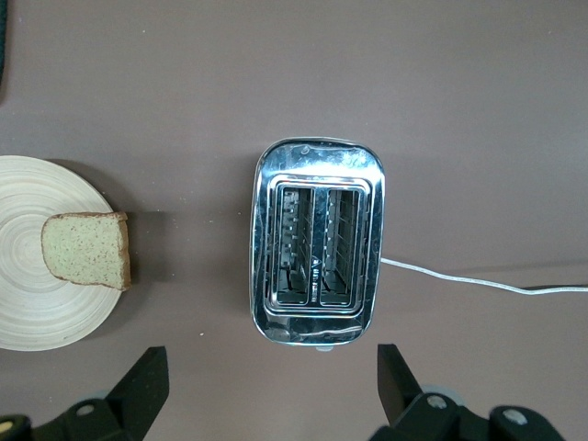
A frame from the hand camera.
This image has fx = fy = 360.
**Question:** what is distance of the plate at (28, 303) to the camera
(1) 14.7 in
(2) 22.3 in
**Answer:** 2

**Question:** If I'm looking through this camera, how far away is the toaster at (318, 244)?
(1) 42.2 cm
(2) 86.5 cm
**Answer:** 1

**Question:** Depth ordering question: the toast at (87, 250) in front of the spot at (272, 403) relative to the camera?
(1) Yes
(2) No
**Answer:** 1

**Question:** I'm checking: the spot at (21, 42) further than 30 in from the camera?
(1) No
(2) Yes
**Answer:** 1

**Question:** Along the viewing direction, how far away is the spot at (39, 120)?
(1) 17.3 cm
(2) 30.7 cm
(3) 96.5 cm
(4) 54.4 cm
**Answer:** 4

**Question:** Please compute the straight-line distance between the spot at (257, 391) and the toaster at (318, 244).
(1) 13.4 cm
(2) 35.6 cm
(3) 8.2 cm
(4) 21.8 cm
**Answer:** 2

